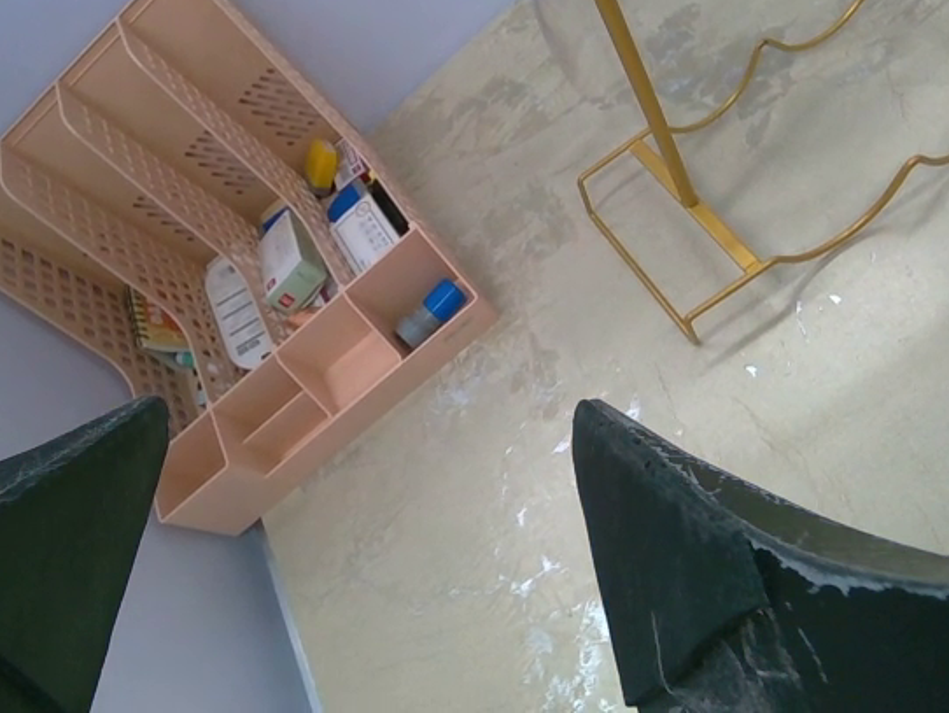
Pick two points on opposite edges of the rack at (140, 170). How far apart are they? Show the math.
Actual size ≈ 41.6 cm
Opposite edges: (56, 80), (353, 439)
Apparent size = √((353 - 56)² + (439 - 80)²) = 466 px
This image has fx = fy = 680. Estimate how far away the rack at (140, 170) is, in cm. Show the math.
Distance from the camera = focal length × actual size / apparent size = 680 × 41.6 / 466 = 60.7 cm
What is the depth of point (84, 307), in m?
0.70
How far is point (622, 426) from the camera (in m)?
0.12
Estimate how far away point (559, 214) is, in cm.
59.7
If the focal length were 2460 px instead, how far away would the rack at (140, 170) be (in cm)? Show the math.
Distance from the camera = focal length × actual size / apparent size = 2460 × 41.6 / 466 = 219.6 cm
